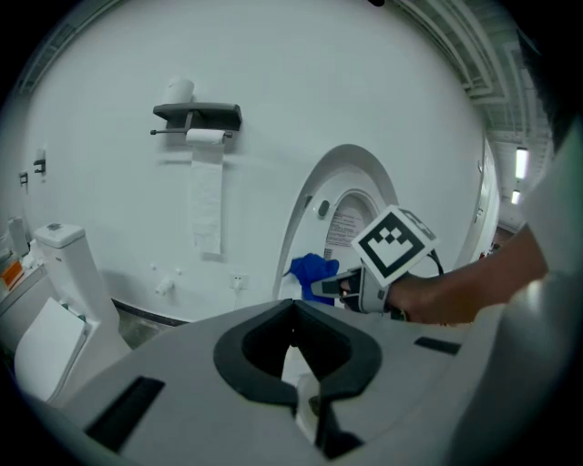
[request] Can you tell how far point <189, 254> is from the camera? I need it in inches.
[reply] 19.5in
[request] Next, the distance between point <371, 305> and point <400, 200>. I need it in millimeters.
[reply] 683mm
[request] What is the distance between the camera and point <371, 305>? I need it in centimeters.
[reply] 12.9cm
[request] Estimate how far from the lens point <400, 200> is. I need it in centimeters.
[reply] 57.3cm
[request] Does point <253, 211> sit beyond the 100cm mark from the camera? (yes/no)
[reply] No
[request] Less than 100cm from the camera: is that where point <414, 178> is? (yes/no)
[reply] Yes
